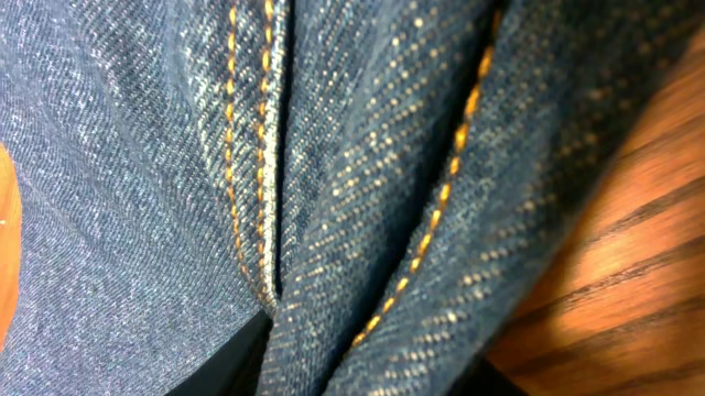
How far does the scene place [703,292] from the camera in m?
0.07

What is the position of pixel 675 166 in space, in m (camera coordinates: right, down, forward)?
(0.061, -0.006, 0.066)

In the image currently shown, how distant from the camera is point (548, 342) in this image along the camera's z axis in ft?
0.27

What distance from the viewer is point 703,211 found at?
0.214ft

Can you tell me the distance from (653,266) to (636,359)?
0.065 ft

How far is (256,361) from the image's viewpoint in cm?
6.7

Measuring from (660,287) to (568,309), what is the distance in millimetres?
17

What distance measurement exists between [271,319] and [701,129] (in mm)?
93

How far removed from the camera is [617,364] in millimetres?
75

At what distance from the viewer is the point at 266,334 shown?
7.5cm

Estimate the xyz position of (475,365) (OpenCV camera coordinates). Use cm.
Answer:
(2.2, 2.9, 6.2)

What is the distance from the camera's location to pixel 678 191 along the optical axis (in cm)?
6.7

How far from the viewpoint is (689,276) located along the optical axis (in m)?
0.07

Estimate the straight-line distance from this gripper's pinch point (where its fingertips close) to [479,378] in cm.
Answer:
4.3

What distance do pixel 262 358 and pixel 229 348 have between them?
0.038 feet

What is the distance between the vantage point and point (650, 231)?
0.07m

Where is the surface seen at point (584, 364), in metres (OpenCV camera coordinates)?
(0.052, 0.037, 0.078)
